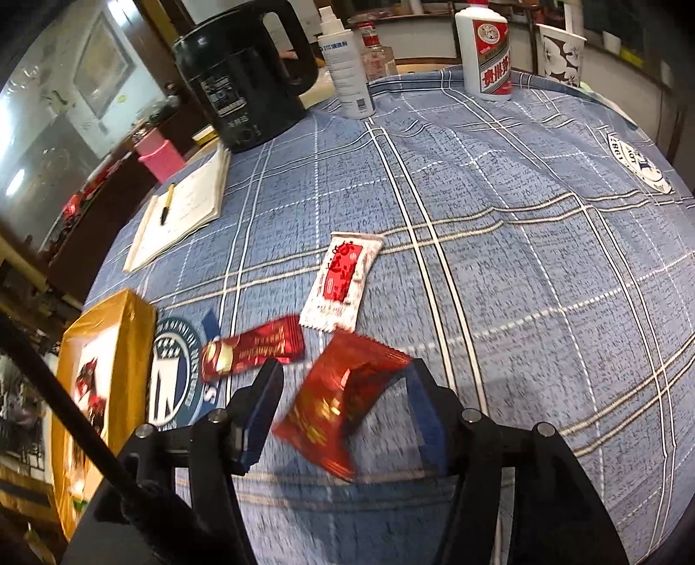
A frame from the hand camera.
[request] Is the blue checked cloth at (521, 217) or is the surface at (150, 135) the farther one from the camera? It may not be in the frame, in which case answer 'not visible'.
[reply] The surface at (150, 135)
[request] Farther one, the surface at (312, 280) or the surface at (467, 122)?
[reply] The surface at (467, 122)
[request] The red packet at (343, 409) or the surface at (539, 474), farther from camera? It may not be in the frame, in which case answer 'not visible'.
[reply] The red packet at (343, 409)
